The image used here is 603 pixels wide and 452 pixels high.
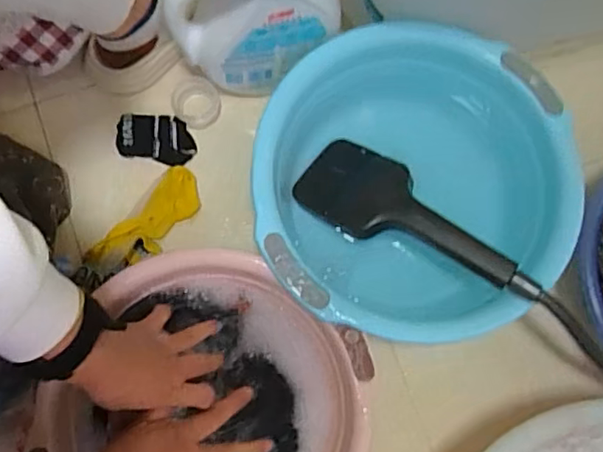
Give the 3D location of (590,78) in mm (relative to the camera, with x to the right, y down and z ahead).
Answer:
(353, -181, 706)

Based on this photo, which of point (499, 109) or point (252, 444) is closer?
point (252, 444)

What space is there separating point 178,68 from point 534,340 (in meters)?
0.510

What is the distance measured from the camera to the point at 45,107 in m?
0.679

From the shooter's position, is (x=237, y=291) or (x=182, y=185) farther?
(x=182, y=185)

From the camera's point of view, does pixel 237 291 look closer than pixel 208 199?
Yes

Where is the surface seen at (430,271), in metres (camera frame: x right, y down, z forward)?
(0.137, 0.048, 0.610)

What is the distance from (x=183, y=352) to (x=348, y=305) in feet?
0.522

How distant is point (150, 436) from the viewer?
1.574 ft

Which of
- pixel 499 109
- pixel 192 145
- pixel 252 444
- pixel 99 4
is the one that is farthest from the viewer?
pixel 192 145

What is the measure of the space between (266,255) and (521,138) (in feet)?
0.959

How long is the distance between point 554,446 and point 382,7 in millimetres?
500

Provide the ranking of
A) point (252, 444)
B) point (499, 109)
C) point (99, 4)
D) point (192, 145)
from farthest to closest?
point (192, 145), point (499, 109), point (252, 444), point (99, 4)

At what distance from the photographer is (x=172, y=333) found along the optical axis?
0.535m

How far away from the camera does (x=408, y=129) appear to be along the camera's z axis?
24.95 inches

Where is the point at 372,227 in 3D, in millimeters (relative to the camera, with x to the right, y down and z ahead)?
(72, 1, 585)

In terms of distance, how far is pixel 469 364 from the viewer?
2.098 ft

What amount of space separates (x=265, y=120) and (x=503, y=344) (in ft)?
1.191

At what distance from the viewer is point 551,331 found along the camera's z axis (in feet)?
2.100

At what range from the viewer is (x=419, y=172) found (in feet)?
2.110

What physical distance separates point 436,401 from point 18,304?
1.474ft

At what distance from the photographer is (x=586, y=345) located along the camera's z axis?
551 millimetres

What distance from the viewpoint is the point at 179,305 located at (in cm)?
57.1
